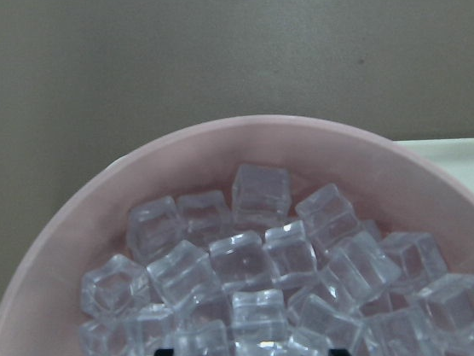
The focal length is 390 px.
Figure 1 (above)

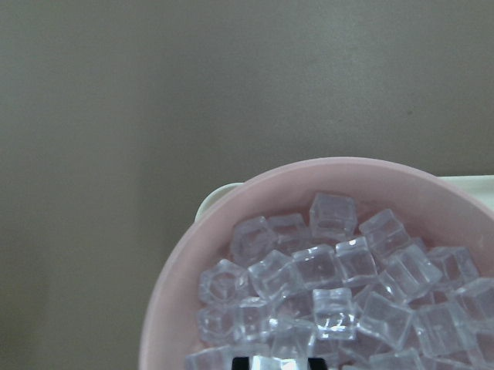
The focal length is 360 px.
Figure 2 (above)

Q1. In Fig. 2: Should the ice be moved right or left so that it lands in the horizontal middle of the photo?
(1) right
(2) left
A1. 2

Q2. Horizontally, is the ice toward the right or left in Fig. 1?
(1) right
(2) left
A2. 2

